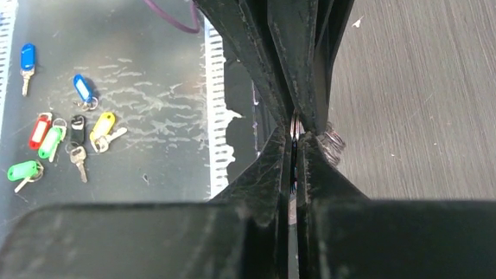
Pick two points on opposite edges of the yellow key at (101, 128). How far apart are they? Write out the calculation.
Real size ≈ 5.3 cm
Opposite edges: (92, 143), (112, 112)
Size in pixels = √((112 − 92)² + (143 − 112)²) = 37 px
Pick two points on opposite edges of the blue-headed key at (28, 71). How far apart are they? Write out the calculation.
Real size ≈ 7.4 cm
Opposite edges: (28, 43), (28, 88)
Size in pixels = 88 − 43 = 45 px
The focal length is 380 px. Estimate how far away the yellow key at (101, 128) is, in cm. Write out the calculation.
Distance = focal length × real size / size in pixels = 380 × 5.3 / 37 = 54.4 cm
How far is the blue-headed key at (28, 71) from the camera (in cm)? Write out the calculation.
Distance = focal length × real size / size in pixels = 380 × 7.4 / 45 = 62.5 cm
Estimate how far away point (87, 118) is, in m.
0.554
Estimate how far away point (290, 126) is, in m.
0.140
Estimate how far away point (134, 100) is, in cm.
55.1
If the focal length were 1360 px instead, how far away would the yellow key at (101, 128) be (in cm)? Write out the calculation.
Distance = focal length × real size / size in pixels = 1360 × 5.3 / 37 = 194.8 cm
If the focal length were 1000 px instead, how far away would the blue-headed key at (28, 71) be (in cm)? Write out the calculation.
Distance = focal length × real size / size in pixels = 1000 × 7.4 / 45 = 164.4 cm
